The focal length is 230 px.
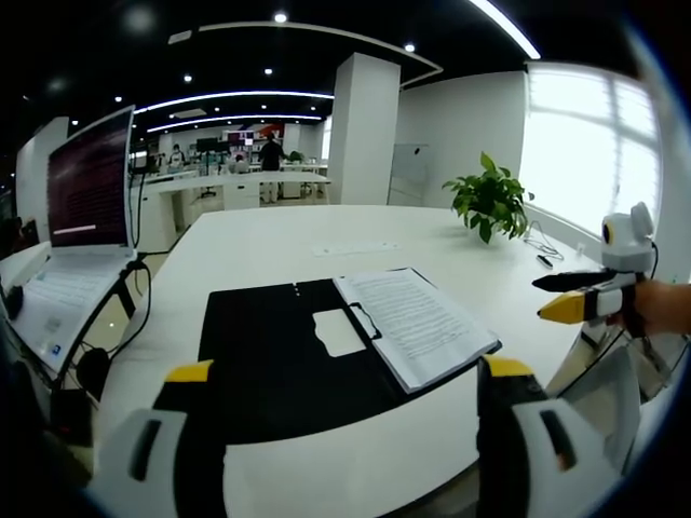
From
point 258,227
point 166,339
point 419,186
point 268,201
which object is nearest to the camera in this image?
point 166,339

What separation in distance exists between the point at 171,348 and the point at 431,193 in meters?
3.486

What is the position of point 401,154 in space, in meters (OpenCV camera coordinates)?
(0.880, -1.738, 3.457)

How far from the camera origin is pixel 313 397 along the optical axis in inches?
9.54

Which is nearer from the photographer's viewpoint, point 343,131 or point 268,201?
point 343,131

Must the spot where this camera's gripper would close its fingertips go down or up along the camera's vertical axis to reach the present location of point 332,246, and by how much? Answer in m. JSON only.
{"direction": "up", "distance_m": 0.095}

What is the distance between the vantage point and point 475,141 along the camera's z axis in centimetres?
232.5

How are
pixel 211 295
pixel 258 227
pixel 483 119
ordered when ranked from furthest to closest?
1. pixel 483 119
2. pixel 258 227
3. pixel 211 295

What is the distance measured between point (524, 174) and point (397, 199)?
2.325 meters

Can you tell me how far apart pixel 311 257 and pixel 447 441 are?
52.1 centimetres

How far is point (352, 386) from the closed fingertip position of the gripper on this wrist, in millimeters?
183

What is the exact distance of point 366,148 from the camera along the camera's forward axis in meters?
2.755

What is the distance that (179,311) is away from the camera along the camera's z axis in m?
0.342

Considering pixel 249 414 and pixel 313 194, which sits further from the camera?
pixel 313 194

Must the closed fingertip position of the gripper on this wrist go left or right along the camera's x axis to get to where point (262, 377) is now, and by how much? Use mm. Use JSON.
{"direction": "left", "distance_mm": 118}

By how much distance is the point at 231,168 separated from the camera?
11.185 ft

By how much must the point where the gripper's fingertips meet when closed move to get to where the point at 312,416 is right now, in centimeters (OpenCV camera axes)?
(-4.6, 12.6, 10.3)

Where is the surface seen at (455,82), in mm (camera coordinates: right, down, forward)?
(1596, -2638, 2354)

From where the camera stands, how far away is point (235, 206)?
6.960 ft

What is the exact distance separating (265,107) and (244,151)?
2359mm

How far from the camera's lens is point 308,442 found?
0.185m

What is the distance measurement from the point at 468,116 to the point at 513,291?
9.736 feet

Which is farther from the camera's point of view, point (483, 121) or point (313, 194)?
point (313, 194)

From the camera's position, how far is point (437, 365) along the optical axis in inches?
11.26

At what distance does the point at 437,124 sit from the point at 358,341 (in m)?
3.584

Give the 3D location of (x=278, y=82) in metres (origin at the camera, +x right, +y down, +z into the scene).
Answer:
(-1.532, -3.839, 3.678)

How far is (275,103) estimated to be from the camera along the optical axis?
5.127 metres
